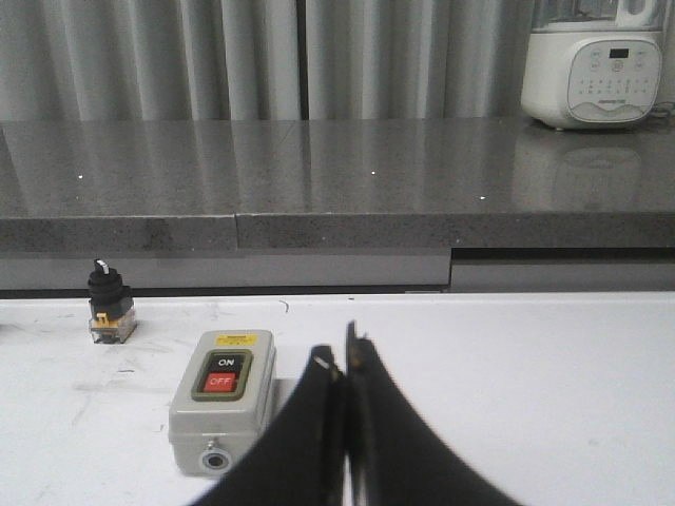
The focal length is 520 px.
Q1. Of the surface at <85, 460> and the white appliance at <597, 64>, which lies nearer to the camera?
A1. The surface at <85, 460>.

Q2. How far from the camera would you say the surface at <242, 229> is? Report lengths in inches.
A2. Approx. 21.0 in.

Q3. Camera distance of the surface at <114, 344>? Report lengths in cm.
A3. Approx. 48.1 cm.

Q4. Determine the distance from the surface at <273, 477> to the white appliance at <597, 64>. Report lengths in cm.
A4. Approx. 92.7 cm.

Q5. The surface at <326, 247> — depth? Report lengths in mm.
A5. Approx. 541 mm.

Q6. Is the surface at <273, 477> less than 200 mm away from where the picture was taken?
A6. Yes.

